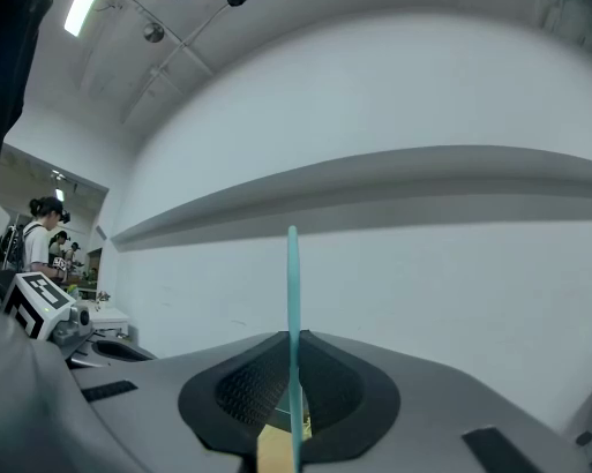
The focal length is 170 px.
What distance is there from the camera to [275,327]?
21.68 inches

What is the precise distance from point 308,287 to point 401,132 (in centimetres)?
52.7

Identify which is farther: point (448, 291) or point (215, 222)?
point (215, 222)

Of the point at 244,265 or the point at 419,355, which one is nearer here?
the point at 419,355

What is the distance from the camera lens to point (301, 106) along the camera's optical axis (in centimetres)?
55.8

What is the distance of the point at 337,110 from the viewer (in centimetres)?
48.6

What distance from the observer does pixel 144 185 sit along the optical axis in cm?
112.6

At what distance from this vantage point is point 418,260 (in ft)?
1.408

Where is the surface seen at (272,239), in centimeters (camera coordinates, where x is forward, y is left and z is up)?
(64.8, 8.6, -1.1)

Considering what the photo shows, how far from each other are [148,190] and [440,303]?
5.534 ft

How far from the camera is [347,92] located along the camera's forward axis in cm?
49.1

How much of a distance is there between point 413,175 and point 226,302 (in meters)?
0.816

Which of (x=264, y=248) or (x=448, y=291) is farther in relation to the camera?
(x=264, y=248)

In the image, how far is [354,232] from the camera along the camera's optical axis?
0.530 meters

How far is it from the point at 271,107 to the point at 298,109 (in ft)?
0.469

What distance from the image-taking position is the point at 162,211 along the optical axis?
0.821 m

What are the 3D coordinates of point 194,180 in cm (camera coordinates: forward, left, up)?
(72.8, 46.8, 25.9)
